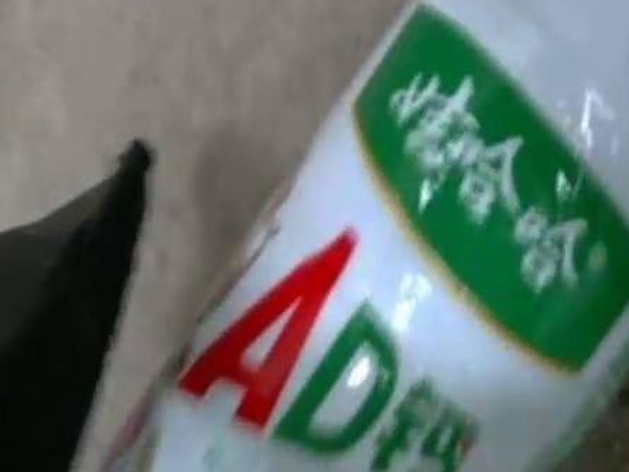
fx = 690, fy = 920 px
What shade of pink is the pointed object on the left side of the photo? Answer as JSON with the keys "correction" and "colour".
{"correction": "The pointed object on the left is not pink.", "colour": "black"}

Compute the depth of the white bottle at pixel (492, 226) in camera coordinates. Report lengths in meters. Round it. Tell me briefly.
It's about 0.09 meters away.

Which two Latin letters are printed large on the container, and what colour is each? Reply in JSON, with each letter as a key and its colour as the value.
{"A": "red", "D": "green"}

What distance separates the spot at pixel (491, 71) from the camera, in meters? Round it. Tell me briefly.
Around 0.09 meters.

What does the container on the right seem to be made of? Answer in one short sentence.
It seems to be made of shiny plastic.

